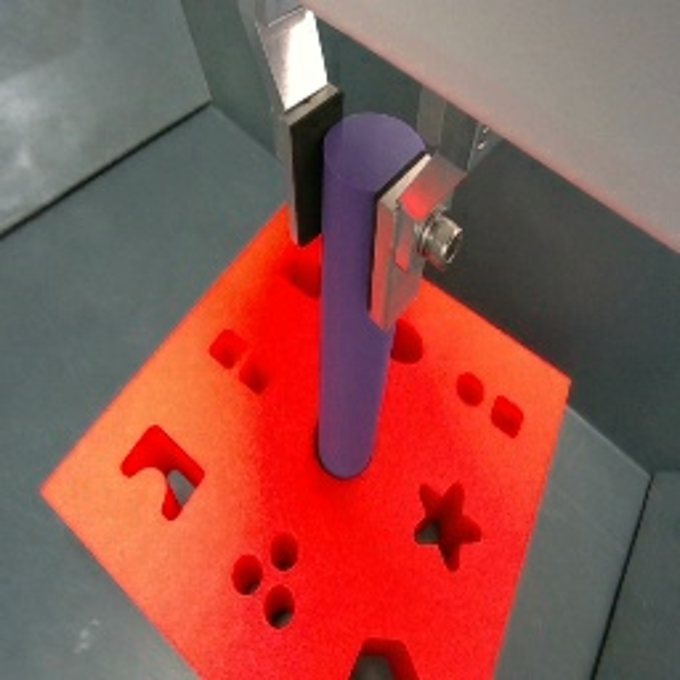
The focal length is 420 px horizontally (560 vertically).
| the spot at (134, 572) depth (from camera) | 20.4 centimetres |
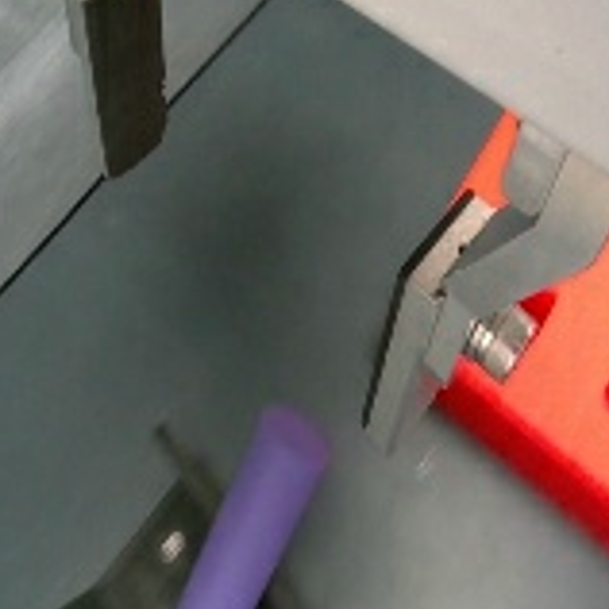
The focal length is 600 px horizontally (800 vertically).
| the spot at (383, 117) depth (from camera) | 44.4 centimetres |
